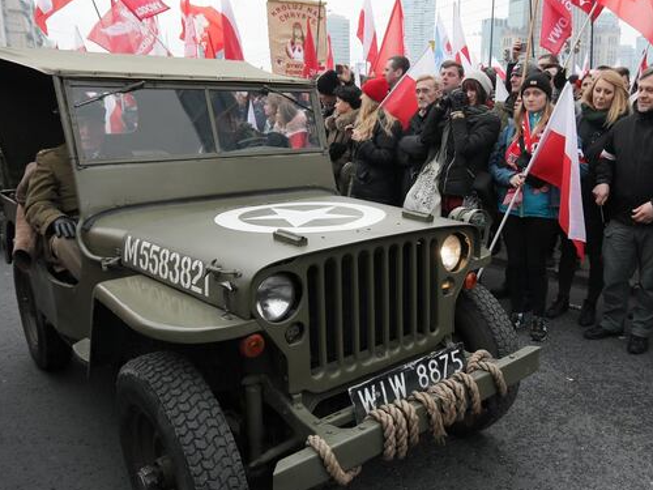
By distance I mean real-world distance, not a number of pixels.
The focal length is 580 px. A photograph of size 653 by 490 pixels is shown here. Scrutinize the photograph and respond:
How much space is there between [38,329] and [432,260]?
3.08 m

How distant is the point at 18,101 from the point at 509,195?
3.80 m

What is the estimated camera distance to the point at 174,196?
3.34 m

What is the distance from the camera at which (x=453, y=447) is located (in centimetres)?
312

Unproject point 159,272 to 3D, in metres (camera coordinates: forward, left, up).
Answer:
(2.57, 0.70, -0.12)

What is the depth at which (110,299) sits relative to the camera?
245cm

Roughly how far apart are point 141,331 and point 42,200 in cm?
184

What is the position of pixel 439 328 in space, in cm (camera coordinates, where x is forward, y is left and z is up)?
(264, -52, -38)

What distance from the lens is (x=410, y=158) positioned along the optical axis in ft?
17.5

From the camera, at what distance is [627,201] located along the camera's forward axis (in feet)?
13.4

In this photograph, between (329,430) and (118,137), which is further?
(118,137)

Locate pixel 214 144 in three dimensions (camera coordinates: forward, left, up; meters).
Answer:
(3.48, 0.64, 0.59)

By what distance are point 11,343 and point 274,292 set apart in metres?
3.79

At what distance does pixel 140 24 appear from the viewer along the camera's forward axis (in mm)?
11175

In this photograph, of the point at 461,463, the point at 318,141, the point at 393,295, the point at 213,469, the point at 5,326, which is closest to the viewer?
the point at 213,469

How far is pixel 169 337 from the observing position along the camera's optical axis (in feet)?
6.94

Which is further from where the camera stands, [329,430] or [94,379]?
[94,379]

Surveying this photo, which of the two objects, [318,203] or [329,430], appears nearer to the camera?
[329,430]

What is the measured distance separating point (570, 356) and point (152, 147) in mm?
3246

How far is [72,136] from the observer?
3212 millimetres

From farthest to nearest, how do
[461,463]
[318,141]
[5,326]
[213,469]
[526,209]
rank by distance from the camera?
[5,326]
[526,209]
[318,141]
[461,463]
[213,469]

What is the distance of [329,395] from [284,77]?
2.24 meters

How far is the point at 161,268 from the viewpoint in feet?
8.39
